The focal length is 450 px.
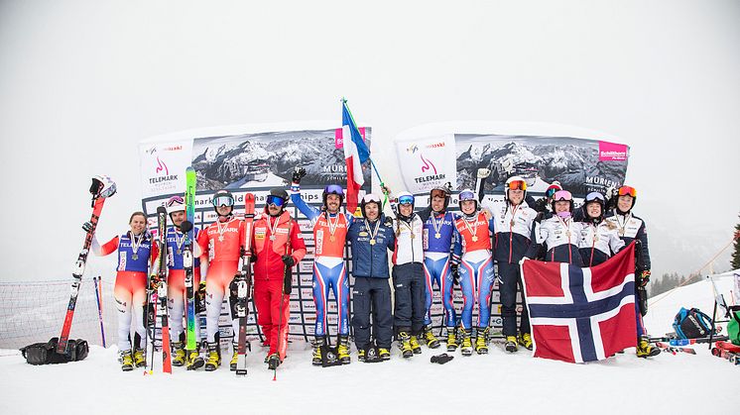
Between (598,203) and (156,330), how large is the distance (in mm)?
6635

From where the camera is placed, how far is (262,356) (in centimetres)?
627

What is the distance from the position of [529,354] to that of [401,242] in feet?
7.22

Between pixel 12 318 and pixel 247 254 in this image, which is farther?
pixel 12 318

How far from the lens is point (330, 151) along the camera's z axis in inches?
268

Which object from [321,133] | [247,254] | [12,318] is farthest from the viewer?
[12,318]

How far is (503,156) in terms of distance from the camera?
692cm

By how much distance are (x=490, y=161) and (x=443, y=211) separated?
4.15 feet

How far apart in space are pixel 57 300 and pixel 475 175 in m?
8.72

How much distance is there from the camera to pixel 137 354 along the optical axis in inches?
227

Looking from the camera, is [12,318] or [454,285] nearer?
[454,285]

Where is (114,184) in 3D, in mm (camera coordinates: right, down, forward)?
(-3876, -346, 6801)

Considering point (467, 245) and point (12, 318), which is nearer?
point (467, 245)

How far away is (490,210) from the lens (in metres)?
6.36

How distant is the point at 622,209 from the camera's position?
6.24 m

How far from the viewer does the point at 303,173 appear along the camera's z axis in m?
6.16

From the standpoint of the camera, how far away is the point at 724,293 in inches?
545

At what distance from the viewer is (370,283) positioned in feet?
19.0

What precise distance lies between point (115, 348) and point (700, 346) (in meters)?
9.11

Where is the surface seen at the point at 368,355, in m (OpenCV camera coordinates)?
(-0.02, 1.87, 5.68)

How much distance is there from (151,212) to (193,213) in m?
1.31

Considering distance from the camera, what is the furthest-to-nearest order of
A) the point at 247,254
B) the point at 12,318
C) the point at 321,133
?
the point at 12,318, the point at 321,133, the point at 247,254

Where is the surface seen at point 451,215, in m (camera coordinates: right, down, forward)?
(1.15, 0.11, 6.28)
